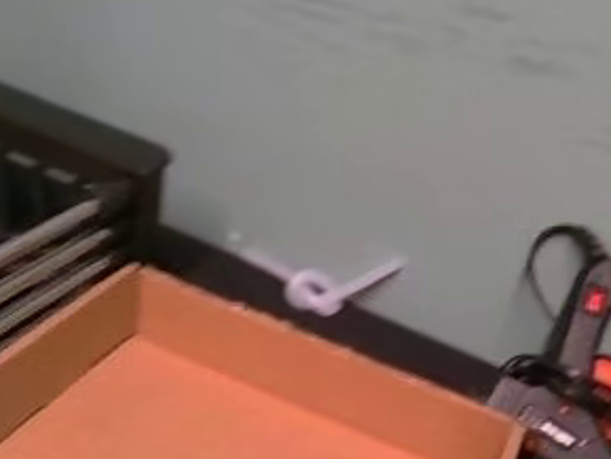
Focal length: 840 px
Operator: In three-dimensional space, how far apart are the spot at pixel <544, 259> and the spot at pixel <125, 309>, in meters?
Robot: 0.204m
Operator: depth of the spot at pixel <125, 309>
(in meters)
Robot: 0.403m
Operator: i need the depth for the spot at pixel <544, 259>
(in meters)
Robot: 0.407m
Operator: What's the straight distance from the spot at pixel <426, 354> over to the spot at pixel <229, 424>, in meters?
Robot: 0.120m
